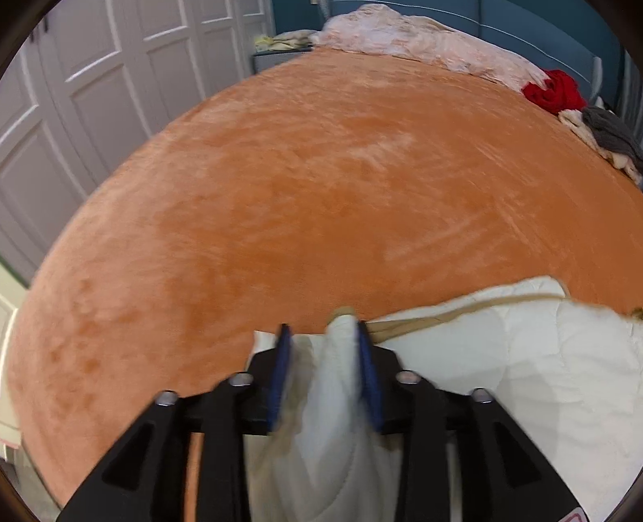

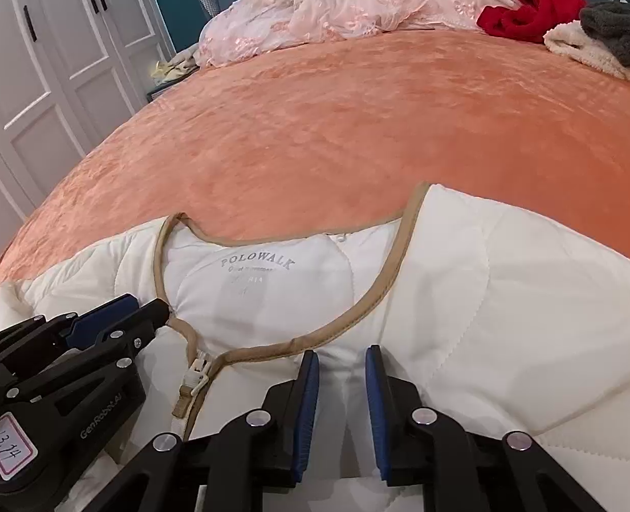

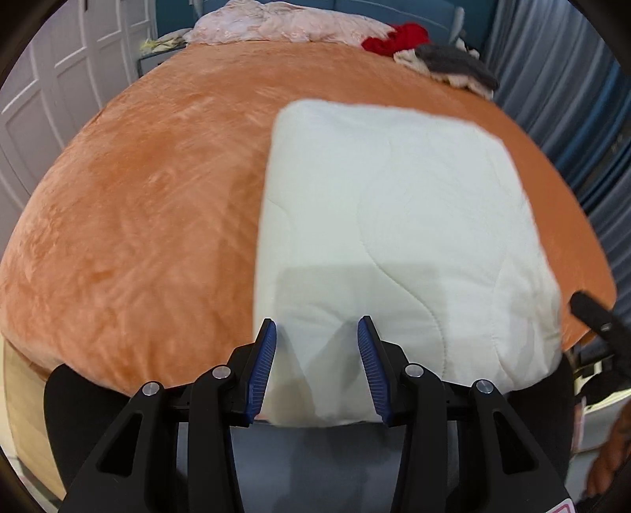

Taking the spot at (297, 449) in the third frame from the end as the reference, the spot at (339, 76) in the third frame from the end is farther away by thirty-nine centimetres.
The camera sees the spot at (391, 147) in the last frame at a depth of seventeen centimetres.
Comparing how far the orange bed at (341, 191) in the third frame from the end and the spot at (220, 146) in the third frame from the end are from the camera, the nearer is the orange bed at (341, 191) in the third frame from the end.
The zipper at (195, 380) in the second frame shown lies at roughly twelve centimetres from the camera.
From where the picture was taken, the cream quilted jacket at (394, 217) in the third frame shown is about fourteen centimetres away.
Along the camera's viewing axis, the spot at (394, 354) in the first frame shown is nine centimetres out.
